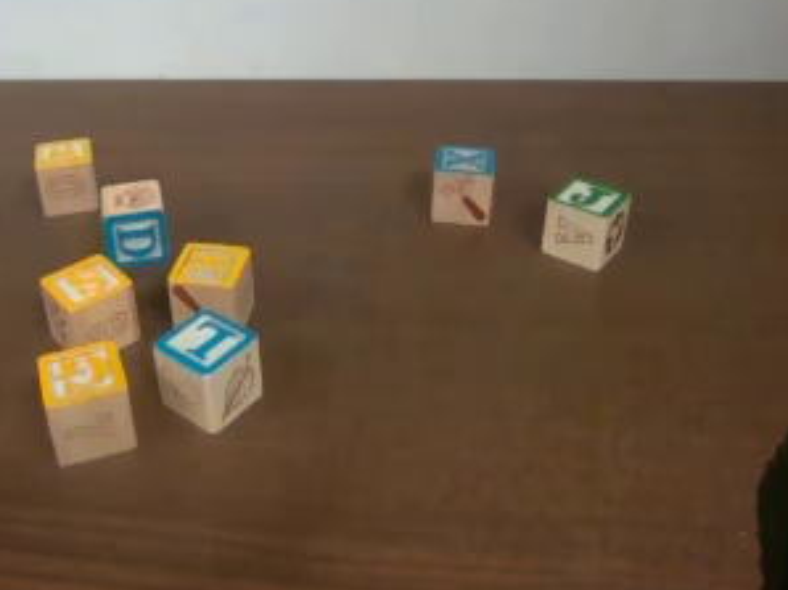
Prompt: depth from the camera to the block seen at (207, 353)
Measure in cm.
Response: Depth: 32 cm.

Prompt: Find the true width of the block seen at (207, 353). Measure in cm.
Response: Probably around 4 cm.

